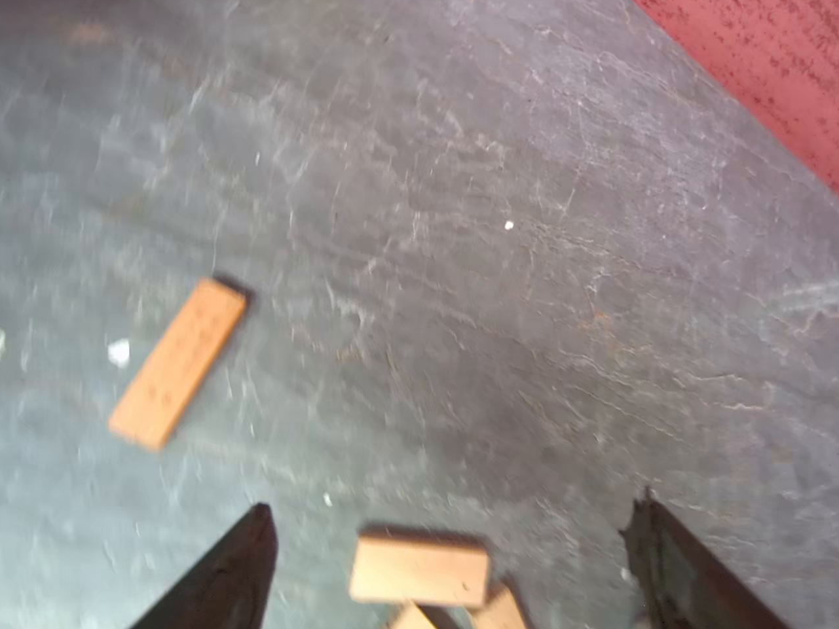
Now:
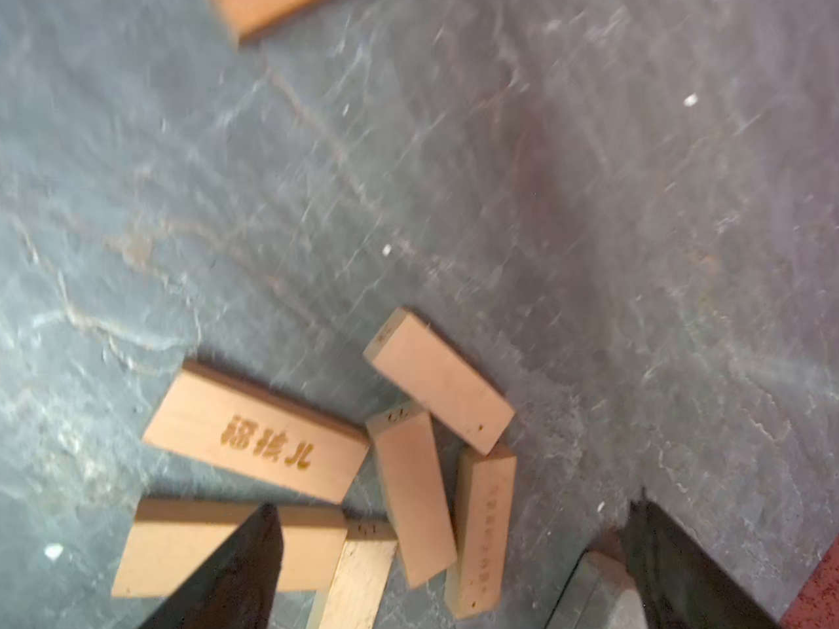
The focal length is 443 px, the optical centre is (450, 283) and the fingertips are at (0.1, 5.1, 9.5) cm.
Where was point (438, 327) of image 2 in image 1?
[395, 527]
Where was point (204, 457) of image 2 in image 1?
out of view
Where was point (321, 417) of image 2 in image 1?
out of view
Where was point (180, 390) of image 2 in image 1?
out of view
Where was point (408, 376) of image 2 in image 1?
[383, 587]
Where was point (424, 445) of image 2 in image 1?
out of view
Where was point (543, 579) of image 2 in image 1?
out of view
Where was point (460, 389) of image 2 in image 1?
[431, 568]
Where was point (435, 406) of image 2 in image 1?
[418, 595]
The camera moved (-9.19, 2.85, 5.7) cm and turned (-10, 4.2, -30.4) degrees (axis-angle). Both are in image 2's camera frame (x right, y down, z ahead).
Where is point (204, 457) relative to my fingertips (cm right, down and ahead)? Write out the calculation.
Same point in image 1: out of view, so can't triangulate
Depth ≈ 15.1 cm
Right of the camera ≈ -8.4 cm
Down from the camera ≈ 5.6 cm
Offset = (right, down, depth) − fingertips = (-8.4, 5.6, 15.1) − (0.1, 5.1, 9.5) = (-8.5, 0.5, 5.6) cm
Between the fingers? no
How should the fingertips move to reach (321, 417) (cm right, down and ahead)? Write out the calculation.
Same point in image 1: out of view, so can't triangulate
Depth ≈ 17.6 cm
Right of the camera ≈ -5.1 cm
Down from the camera ≈ 5.0 cm
Offset = (right, down, depth) − fingertips = (-5.1, 5.0, 17.6) − (0.1, 5.1, 9.5) = (-5.2, -0.1, 8.1) cm
Between the fingers? no
